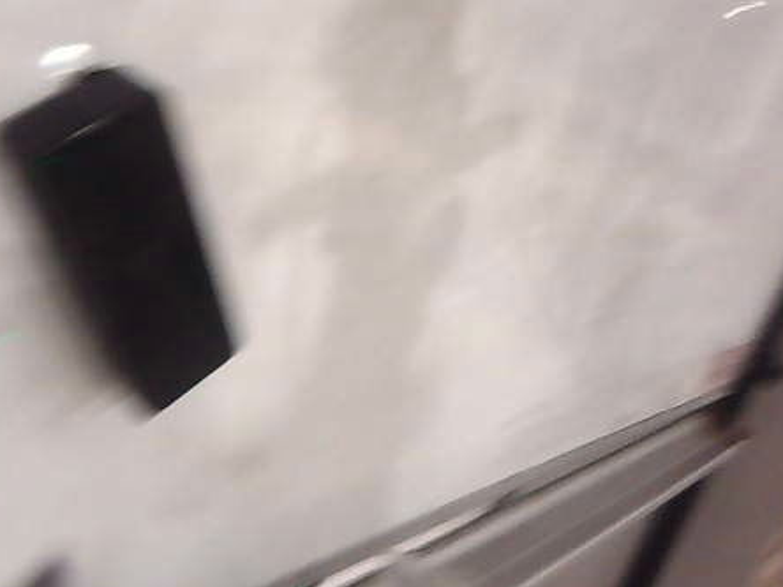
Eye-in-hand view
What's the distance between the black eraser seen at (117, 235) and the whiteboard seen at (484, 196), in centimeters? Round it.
25 cm.
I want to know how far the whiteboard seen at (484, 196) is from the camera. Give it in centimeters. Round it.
44 cm.
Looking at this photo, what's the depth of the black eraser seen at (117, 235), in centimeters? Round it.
25 cm.
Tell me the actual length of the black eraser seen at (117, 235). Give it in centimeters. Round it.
12 cm.
